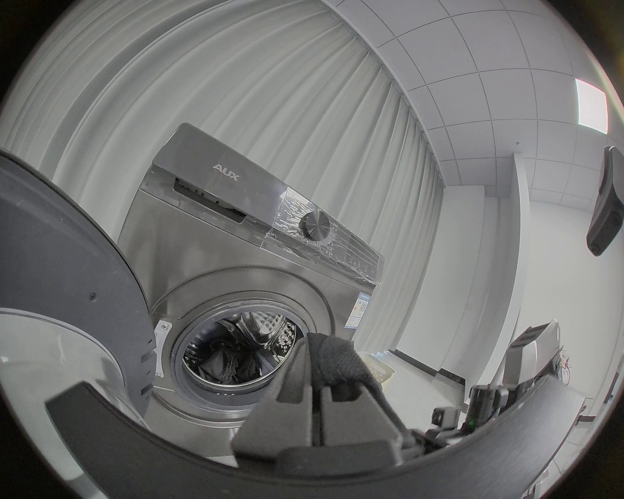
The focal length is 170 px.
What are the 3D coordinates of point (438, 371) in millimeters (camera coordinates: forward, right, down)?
(1585, 1682, 1641)

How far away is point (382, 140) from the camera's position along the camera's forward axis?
1220 mm

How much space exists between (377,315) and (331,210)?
46.71 inches

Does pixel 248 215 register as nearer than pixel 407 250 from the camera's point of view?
Yes

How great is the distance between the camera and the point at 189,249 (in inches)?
8.61

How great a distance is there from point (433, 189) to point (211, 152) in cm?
274.4

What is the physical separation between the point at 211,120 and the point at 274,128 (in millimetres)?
315

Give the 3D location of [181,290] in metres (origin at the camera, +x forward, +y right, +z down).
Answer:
(0.224, -0.208, 0.066)

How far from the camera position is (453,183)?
2.219 metres

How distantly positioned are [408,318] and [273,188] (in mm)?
2567

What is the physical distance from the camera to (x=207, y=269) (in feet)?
0.784

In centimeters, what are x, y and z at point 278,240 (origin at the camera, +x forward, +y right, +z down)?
(29.3, -5.9, -1.5)

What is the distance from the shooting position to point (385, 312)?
1.660 metres

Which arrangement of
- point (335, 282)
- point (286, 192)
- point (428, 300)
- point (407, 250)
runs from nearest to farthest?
point (286, 192)
point (335, 282)
point (407, 250)
point (428, 300)

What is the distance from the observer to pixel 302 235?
0.313 m

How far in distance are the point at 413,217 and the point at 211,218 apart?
198.1cm

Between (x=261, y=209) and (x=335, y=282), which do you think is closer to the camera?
(x=261, y=209)

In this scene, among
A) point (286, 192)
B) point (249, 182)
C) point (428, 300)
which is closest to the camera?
point (249, 182)

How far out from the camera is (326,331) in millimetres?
416

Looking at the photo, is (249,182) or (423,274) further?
(423,274)

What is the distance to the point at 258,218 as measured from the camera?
10.23 inches

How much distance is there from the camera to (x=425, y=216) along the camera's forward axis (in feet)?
6.254

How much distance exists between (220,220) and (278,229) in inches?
3.78
